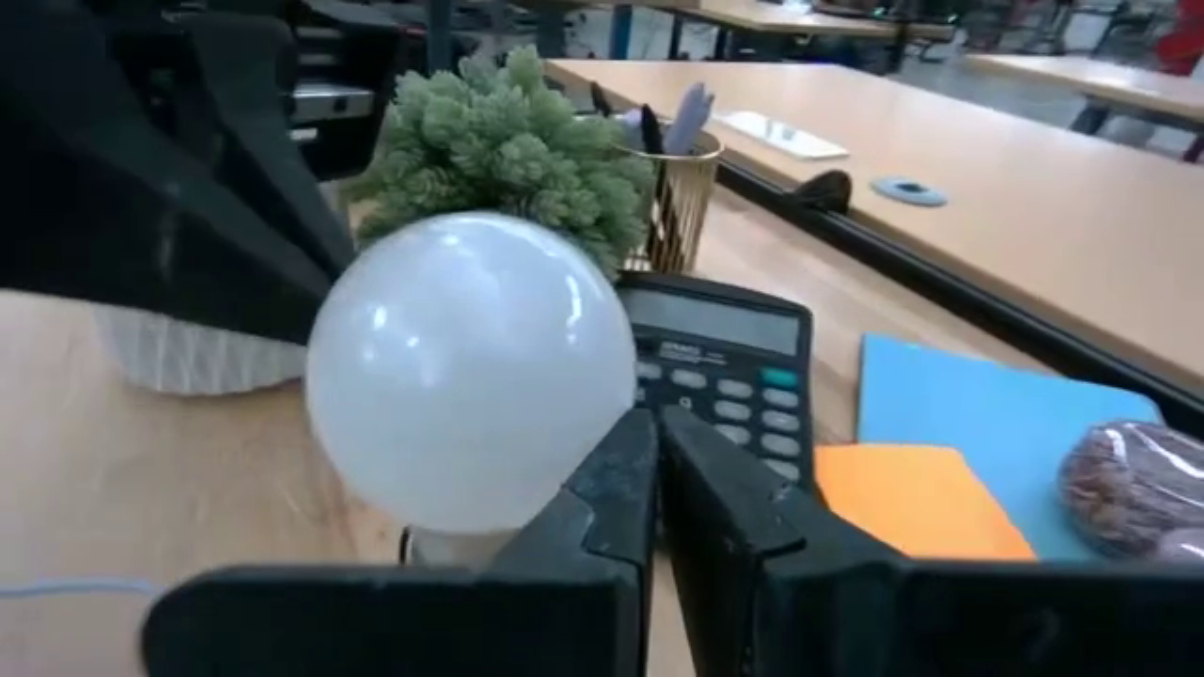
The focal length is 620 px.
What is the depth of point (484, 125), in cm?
25.8
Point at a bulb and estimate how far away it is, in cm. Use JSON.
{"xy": [471, 369], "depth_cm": 10.3}
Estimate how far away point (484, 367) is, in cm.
10.3
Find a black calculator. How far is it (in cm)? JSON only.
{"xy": [721, 331], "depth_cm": 31.2}
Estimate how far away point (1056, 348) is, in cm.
38.5
